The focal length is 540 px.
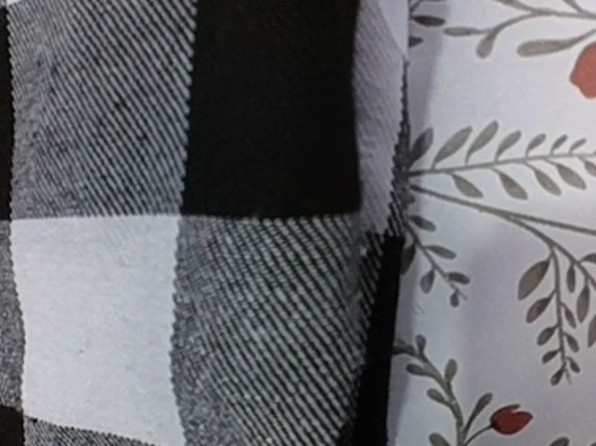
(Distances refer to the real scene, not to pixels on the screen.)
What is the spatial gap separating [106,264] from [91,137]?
1.8 centimetres

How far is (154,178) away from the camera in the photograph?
6.7cm

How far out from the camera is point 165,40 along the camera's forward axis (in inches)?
2.49

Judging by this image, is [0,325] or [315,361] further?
[0,325]

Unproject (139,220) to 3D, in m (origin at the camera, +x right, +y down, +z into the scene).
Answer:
(-0.021, 0.000, 0.069)

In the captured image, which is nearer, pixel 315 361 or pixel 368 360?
pixel 315 361

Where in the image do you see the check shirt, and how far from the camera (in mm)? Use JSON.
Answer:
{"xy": [121, 211], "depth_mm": 70}

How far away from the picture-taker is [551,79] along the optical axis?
0.079m

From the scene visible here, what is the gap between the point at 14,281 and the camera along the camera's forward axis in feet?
0.267

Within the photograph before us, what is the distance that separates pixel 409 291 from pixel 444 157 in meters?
0.023

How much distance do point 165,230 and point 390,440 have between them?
0.175ft

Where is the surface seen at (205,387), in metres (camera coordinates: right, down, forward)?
(-0.012, 0.022, 0.069)

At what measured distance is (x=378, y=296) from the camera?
8.2 centimetres

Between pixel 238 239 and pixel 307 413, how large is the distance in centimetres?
2.4

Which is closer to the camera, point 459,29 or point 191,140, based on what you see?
point 191,140

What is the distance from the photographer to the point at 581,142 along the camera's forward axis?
0.077m

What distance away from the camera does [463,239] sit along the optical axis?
0.084 m

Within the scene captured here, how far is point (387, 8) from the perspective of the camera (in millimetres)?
73
